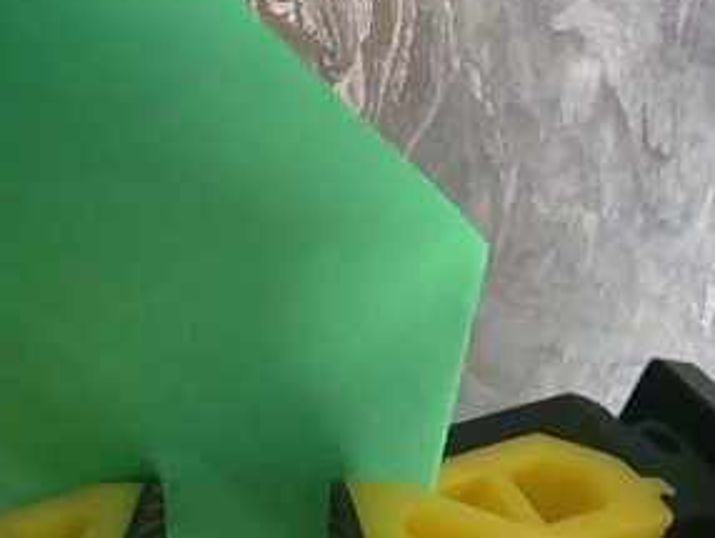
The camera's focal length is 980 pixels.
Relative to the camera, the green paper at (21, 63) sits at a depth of 67 mm.
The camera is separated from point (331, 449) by 99 mm.
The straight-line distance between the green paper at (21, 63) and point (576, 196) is 180 mm.
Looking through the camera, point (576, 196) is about 231 mm away.
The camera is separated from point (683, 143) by 313 mm.
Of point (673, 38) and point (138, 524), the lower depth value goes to point (138, 524).
